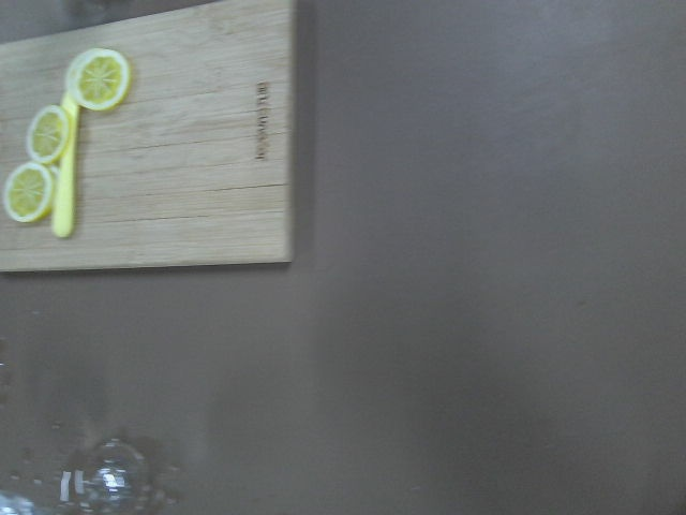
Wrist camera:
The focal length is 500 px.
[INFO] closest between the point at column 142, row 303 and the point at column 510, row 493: The point at column 510, row 493
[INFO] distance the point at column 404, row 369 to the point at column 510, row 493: 117 mm
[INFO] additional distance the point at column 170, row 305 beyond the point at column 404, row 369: 60 mm
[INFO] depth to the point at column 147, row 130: 458 mm
